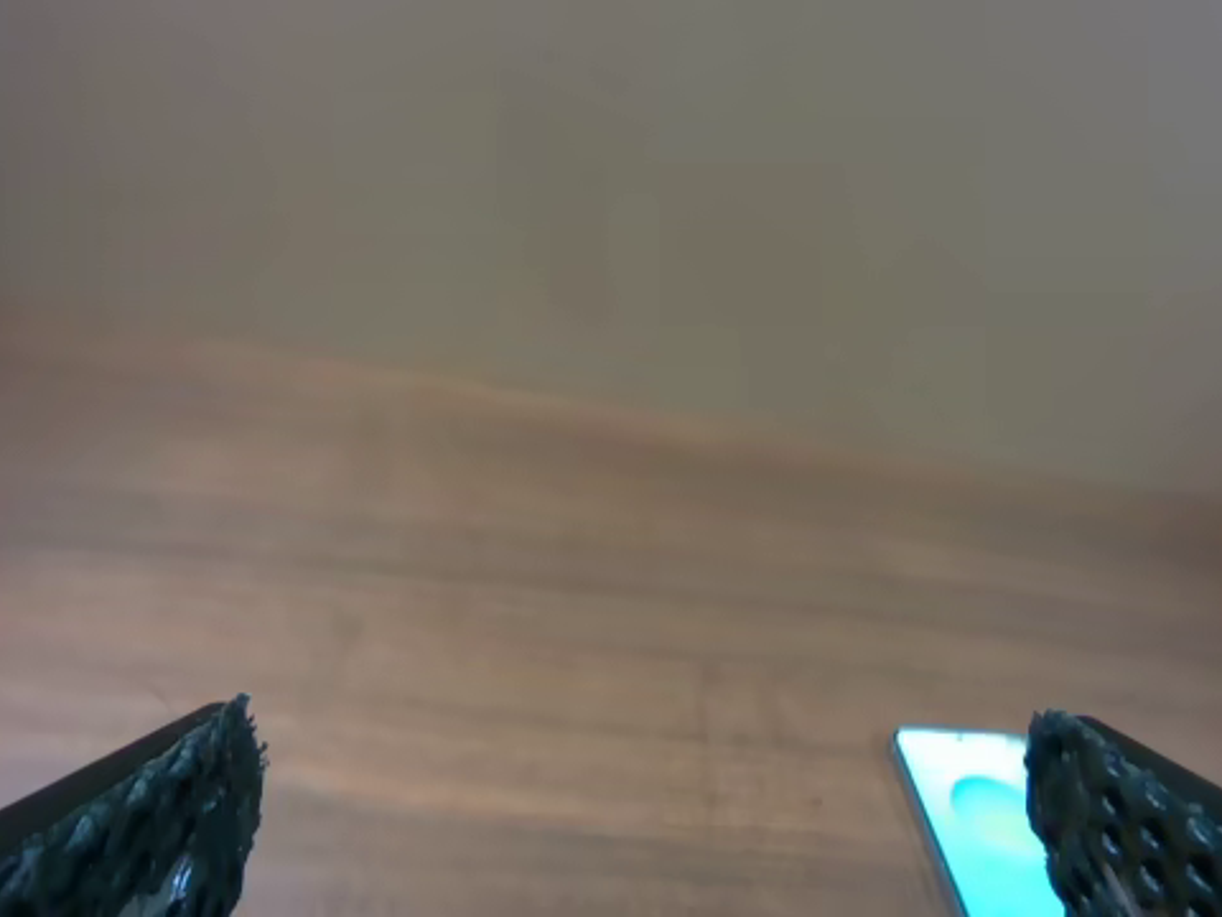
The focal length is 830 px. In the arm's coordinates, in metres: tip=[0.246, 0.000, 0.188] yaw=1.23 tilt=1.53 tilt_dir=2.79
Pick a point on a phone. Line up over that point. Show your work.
Phone: at (963, 803)
Spot straight below the gripper: below the image
Error right in the image ≈ 0.174 m
Error up in the image ≈ 0.177 m
Image right, in the arm's axes = (cos(yaw), sin(yaw)) = (cos(1.23), sin(1.23)) = (0.334, 0.942)
Image up, in the arm's axes = (-sin(yaw), cos(yaw)) = (-0.942, 0.334)
Move = error right × image right + error up × image up = 0.174 × (0.334, 0.942) + 0.177 × (-0.942, 0.334) = (-0.109, 0.223) m
Goal = tip + move = (0.246, 0.000) + (-0.109, 0.223) = (0.137, 0.223) m
Distance to move = √((-0.109)² + 0.223²) = 0.248 m
Lined up to begin with (within 0.02 m)? 0.248 ≥ 0.02, so no
